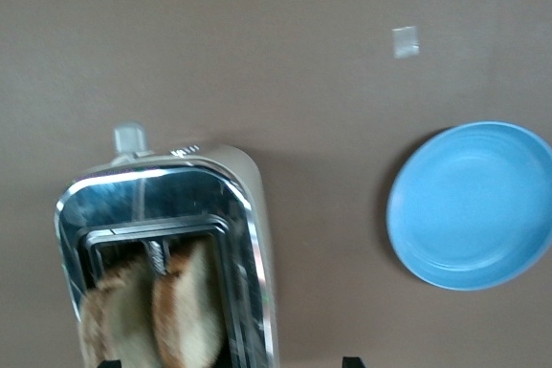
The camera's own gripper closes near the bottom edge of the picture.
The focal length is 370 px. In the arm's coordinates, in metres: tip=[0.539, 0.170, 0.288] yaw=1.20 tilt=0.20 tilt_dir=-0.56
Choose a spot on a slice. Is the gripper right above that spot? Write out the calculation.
Slice: pixel (188, 311)
Spot straight below the gripper: (250, 265)
Error right in the image ≈ -0.044 m
Error up in the image ≈ -0.026 m
Image right, in the arm's axes = (cos(yaw), sin(yaw)) = (cos(1.20), sin(1.20)) = (0.362, 0.932)
Image up, in the arm's axes = (-sin(yaw), cos(yaw)) = (-0.932, 0.362)
Move = error right · image right + error up · image up = -0.044 · (0.362, 0.932) + (-0.026) · (-0.932, 0.362) = (0.008, -0.050) m
New position = tip + move = (0.539, 0.170) + (0.008, -0.050) = (0.547, 0.120) m
Distance to move = √(0.008² + (-0.050)²) = 0.051 m
Lined up (within 0.02 m)? 0.051 ≥ 0.02, so no
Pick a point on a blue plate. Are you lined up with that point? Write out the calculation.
Blue plate: pixel (475, 203)
Spot straight below the gripper: (250, 265)
Error right in the image ≈ 0.257 m
Error up in the image ≈ 0.005 m
Image right, in the arm's axes = (cos(yaw), sin(yaw)) = (cos(1.20), sin(1.20)) = (0.362, 0.932)
Image up, in the arm's axes = (-sin(yaw), cos(yaw)) = (-0.932, 0.362)
Move = error right · image right + error up · image up = 0.257 · (0.362, 0.932) + 0.005 · (-0.932, 0.362) = (0.088, 0.241) m
New position = tip + move = (0.539, 0.170) + (0.088, 0.241) = (0.627, 0.411) m
Distance to move = √(0.088² + 0.241²) = 0.257 m
Lined up (within 0.02 m)? 0.257 ≥ 0.02, so no
